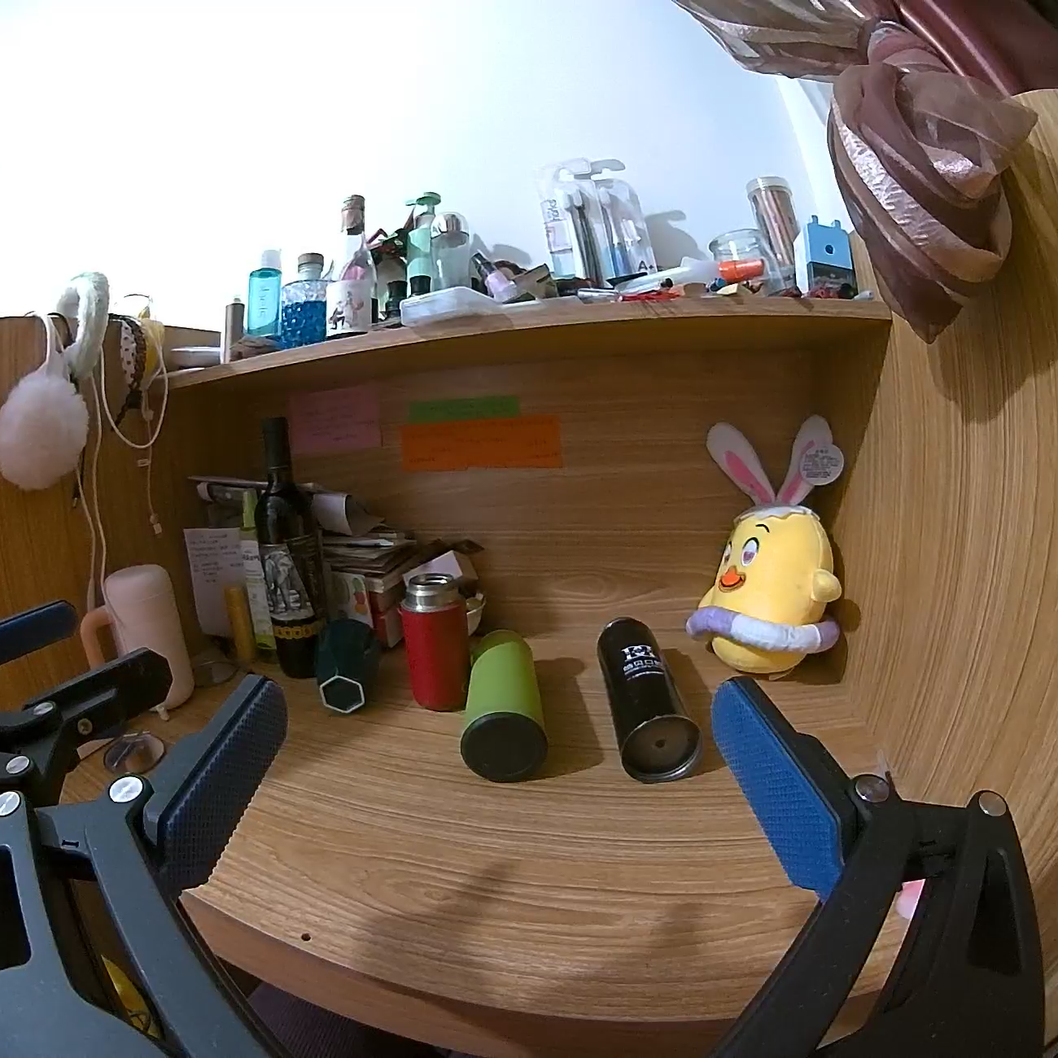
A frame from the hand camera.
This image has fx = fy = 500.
1. Would a hand coming straight in from the right edge of the frame pass the chick toy at pixel (x=762, y=608)'s horizontal position before reaching the green cup at pixel (x=505, y=744)'s?
Yes
2. If you crop this photo from the bottom edge upward, is the green cup at pixel (x=505, y=744) the last of the two to be cut away, compared with the wine bottle at pixel (x=284, y=519)?
No
3. From the camera's view, which side of the green cup at pixel (x=505, y=744) should you push, right or left, to slide it toward the wine bottle at pixel (x=284, y=519)?
Right
4. In standard pixel coordinates, does the chick toy at pixel (x=762, y=608) have a larger x-coordinate than the wine bottle at pixel (x=284, y=519)?
Yes
